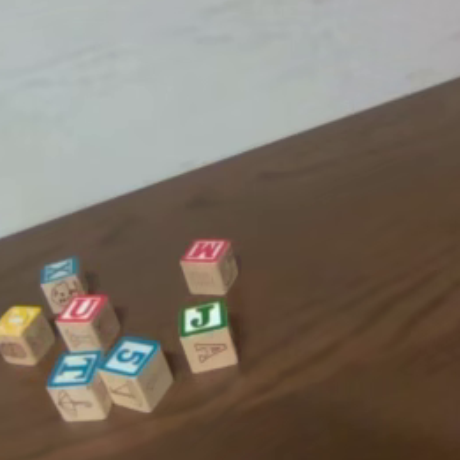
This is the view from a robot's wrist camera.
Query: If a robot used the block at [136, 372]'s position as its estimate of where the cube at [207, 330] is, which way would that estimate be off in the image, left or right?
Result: left
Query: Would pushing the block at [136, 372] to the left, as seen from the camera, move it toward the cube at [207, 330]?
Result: no
